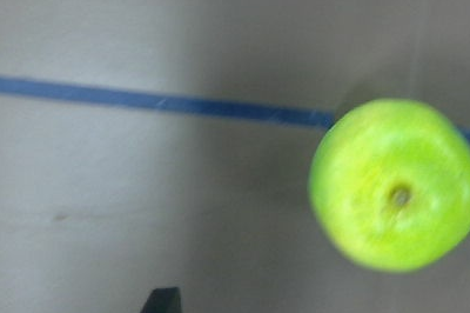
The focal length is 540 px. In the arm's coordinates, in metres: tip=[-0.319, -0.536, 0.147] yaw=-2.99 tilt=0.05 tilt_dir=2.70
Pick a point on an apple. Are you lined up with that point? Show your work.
Apple: pixel (395, 175)
Spot straight below the gripper: (321, 202)
Offset right in the picture: about 0.032 m
Offset up in the picture: about 0.014 m
Picture right, in the arm's axes = (cos(yaw), sin(yaw)) = (cos(-2.99), sin(-2.99)) = (-0.989, -0.151)
Picture up, in the arm's axes = (-sin(yaw), cos(yaw)) = (0.151, -0.989)
Move = offset right * picture right + offset up * picture up = 0.032 * (-0.989, -0.151) + 0.014 * (0.151, -0.989) = (-0.030, -0.019) m
New position = tip + move = (-0.319, -0.536) + (-0.030, -0.019) = (-0.349, -0.555) m
Distance to move = sqrt((-0.030)^2 + (-0.019)^2) = 0.036 m
Lined up (within 0.02 m)? 0.036 >= 0.02, so no
